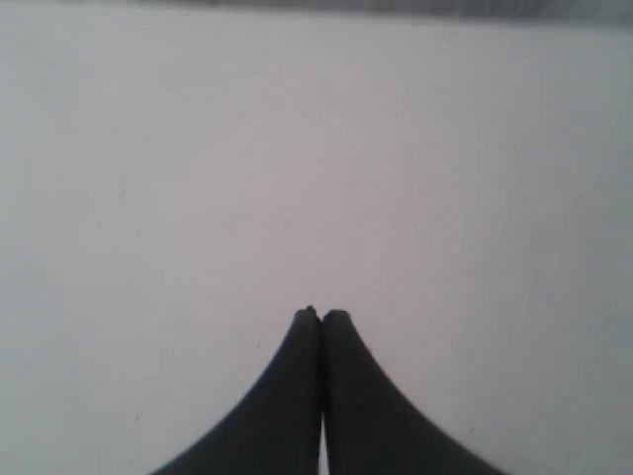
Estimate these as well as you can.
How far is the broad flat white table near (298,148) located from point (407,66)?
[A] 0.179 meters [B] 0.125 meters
[A] 0.179 meters
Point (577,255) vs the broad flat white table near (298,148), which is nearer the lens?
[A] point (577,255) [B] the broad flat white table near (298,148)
[A] point (577,255)
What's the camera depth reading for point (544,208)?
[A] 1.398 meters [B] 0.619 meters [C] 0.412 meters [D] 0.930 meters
[C] 0.412 meters
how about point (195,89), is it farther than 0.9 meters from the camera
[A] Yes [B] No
[B] No
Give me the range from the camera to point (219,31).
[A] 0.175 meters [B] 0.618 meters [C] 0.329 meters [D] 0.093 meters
[B] 0.618 meters
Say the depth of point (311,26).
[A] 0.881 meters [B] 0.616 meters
[B] 0.616 meters
